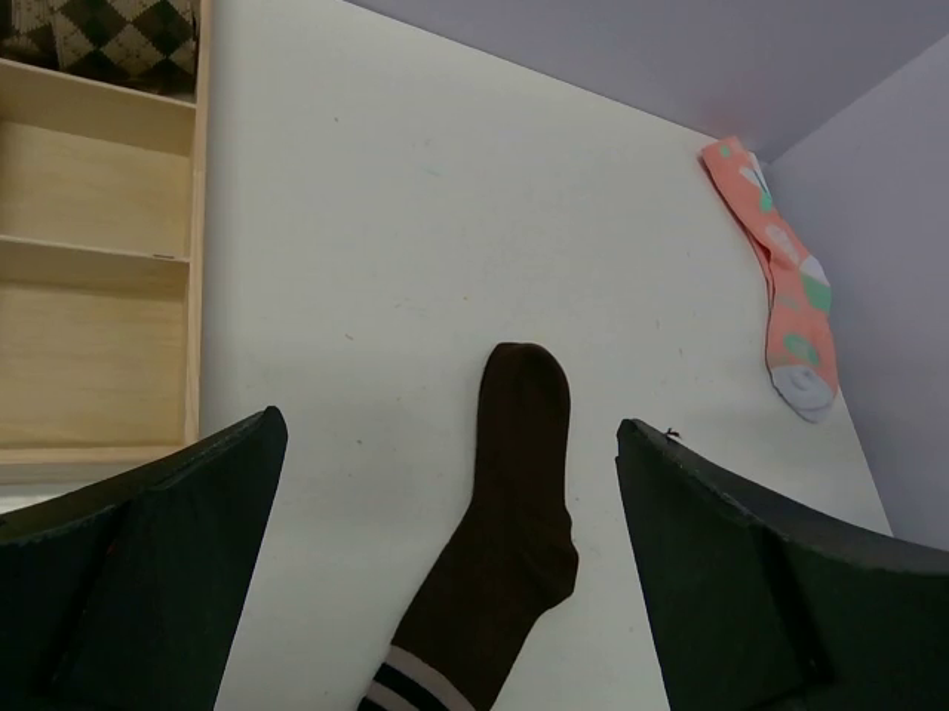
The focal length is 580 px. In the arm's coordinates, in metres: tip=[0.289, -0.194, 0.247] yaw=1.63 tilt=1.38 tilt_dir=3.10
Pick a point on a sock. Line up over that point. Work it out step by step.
Sock: pixel (506, 566)
Going straight down, the gripper lands at: (264, 549)
Error right in the image ≈ 0.158 m
Error up in the image ≈ 0.004 m
Image right, in the arm's axes = (cos(yaw), sin(yaw)) = (cos(1.63), sin(1.63)) = (-0.059, 0.998)
Image up, in the arm's axes = (-sin(yaw), cos(yaw)) = (-0.998, -0.059)
Move = error right × image right + error up × image up = 0.158 × (-0.059, 0.998) + 0.004 × (-0.998, -0.059) = (-0.013, 0.157) m
Goal = tip + move = (0.289, -0.194) + (-0.013, 0.157) = (0.276, -0.037) m
Length of the move = √((-0.013)² + 0.157²) = 0.158 m
Lined up before the move (within 0.02 m)? 0.158 ≥ 0.02, so no
